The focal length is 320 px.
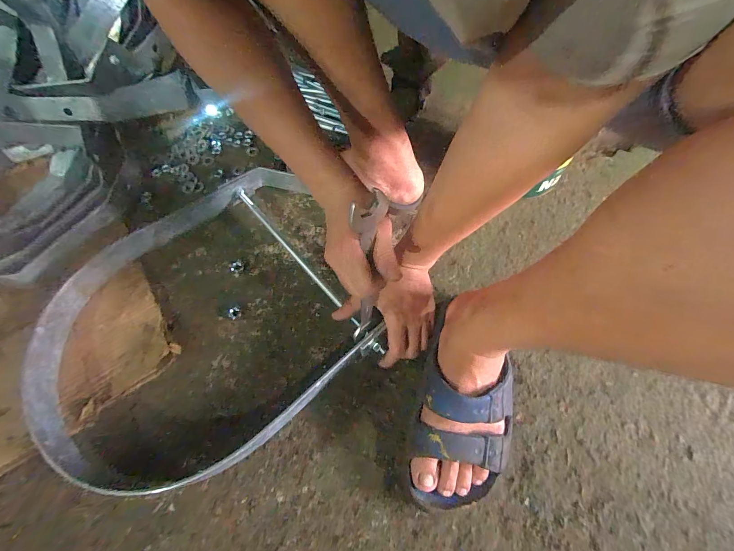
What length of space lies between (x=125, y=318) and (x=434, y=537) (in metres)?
0.523

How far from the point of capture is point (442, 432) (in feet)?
1.217

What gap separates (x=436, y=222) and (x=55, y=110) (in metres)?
0.761

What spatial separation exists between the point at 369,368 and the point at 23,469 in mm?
462

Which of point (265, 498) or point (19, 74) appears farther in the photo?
point (19, 74)

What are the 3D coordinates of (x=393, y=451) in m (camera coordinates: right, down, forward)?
(0.033, 0.222, 0.409)

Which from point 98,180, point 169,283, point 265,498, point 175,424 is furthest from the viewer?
point 98,180

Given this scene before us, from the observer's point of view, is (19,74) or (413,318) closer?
(413,318)

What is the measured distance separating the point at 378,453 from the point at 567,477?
23.1 cm

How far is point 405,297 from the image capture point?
16.74 inches

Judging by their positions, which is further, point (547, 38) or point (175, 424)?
point (175, 424)

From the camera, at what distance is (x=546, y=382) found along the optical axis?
444mm

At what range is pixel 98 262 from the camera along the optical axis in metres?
0.519

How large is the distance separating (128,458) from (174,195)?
44.8cm

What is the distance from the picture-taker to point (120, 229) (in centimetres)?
57.2

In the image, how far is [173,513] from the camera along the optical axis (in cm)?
38.8

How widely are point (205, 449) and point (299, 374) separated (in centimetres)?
14.7

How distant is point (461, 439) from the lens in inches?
14.47

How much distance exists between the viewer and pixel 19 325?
0.524m

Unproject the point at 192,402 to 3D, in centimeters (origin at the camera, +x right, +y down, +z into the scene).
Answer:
(-24.2, 17.7, 45.1)

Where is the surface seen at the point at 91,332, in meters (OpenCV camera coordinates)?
(-0.416, 0.087, 0.489)

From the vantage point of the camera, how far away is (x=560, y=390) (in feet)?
1.444

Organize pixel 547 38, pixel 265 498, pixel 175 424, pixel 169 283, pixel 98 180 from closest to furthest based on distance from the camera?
pixel 547 38 < pixel 265 498 < pixel 175 424 < pixel 169 283 < pixel 98 180
